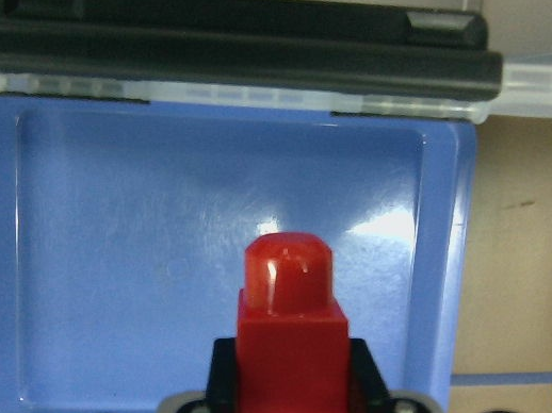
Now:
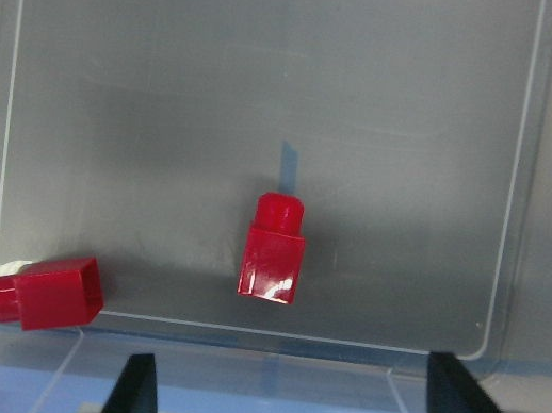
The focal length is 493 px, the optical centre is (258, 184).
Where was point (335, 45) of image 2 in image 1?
out of view
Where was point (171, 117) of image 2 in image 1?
out of view
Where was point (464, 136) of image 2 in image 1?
out of view
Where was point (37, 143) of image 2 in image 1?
out of view
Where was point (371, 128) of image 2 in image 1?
out of view
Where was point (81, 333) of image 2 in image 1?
hidden
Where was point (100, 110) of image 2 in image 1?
out of view
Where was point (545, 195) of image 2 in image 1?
out of view
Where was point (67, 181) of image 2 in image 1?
out of view
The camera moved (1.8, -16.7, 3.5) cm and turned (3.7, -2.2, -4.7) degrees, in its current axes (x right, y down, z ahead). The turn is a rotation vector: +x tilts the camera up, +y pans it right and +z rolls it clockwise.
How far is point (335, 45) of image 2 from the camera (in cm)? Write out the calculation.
Same point in image 1: out of view, so can't triangulate
Depth by eye ≈ 29.4 cm
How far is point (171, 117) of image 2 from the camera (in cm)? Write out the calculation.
Same point in image 1: out of view, so can't triangulate
Depth by eye ≈ 29.5 cm
